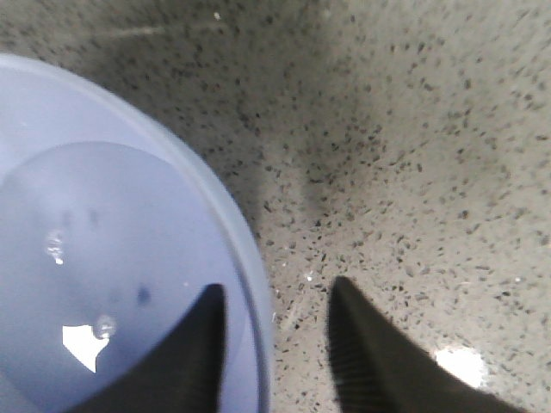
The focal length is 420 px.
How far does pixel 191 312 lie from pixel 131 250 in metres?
0.078

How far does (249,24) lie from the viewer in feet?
0.526

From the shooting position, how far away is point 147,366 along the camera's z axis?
7.5 centimetres

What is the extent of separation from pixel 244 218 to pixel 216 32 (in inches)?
2.84

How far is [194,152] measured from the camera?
0.161 meters

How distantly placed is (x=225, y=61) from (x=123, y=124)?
45 mm

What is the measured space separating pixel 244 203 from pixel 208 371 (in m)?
0.087

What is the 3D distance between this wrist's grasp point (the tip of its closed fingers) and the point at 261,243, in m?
0.051

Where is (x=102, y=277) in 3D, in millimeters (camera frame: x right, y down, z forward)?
(-69, 31, 166)

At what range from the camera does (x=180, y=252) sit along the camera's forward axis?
0.160m

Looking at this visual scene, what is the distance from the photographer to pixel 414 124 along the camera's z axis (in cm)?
15.3

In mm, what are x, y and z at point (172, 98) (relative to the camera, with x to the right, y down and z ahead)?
(-42, -39, 166)

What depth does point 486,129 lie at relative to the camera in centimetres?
15.0

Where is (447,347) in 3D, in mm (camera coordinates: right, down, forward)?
(62, 55, 157)

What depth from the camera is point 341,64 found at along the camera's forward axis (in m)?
0.156

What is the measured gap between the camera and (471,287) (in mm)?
154

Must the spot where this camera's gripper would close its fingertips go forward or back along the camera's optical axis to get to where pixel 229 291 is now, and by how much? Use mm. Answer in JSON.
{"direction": "forward", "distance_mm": 42}

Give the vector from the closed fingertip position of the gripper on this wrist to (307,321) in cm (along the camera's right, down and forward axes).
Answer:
(1.1, 1.7, 4.8)

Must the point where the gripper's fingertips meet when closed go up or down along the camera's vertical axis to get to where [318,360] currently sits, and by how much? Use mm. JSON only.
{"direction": "down", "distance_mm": 32}

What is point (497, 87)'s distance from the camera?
148 millimetres

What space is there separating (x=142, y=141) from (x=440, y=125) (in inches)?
4.21

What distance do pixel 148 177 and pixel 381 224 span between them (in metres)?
0.088
